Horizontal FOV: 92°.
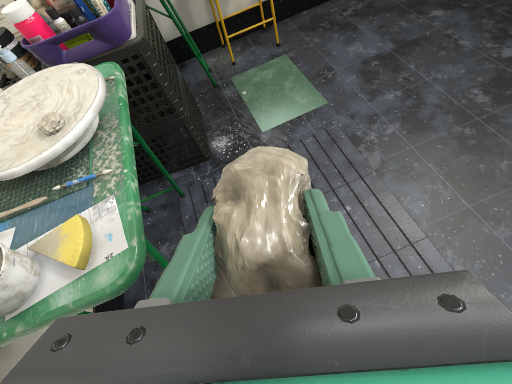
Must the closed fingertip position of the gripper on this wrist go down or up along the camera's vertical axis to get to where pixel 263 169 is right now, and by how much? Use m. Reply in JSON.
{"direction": "up", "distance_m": 0.024}

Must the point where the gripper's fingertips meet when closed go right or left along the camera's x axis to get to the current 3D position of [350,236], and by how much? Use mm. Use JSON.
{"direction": "right", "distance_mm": 32}

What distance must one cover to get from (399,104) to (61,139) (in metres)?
1.264

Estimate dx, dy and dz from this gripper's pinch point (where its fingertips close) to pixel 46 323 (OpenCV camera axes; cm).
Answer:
(-28.9, 16.6, 18.3)

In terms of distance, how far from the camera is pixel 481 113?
1.033 meters

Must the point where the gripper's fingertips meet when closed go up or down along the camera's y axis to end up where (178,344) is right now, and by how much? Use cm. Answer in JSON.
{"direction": "down", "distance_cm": 2.2}

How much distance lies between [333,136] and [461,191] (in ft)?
1.694

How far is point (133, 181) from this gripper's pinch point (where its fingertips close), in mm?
353

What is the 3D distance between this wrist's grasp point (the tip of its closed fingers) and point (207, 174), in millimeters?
1041

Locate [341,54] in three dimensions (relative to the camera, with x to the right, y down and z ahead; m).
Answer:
(0.480, -0.772, 1.391)

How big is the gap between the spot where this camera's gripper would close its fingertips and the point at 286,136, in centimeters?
107.4

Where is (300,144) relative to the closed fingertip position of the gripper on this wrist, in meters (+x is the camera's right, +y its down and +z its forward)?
(0.199, -0.230, 0.984)

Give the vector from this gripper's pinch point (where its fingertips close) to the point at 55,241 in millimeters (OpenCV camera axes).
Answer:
(-300, 61, 212)

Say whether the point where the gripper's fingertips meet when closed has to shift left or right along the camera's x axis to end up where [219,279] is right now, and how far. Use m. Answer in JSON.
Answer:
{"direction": "left", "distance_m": 0.023}

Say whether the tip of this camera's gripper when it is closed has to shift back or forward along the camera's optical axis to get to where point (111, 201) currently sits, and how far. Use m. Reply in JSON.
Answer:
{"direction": "forward", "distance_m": 0.254}

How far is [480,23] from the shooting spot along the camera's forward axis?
4.241ft

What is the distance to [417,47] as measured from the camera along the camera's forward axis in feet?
4.260

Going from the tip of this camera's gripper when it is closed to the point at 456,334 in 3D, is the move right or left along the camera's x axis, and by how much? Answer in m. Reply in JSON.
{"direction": "right", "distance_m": 0.032}

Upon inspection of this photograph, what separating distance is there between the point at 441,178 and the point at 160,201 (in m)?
1.160

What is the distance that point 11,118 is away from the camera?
46.0cm
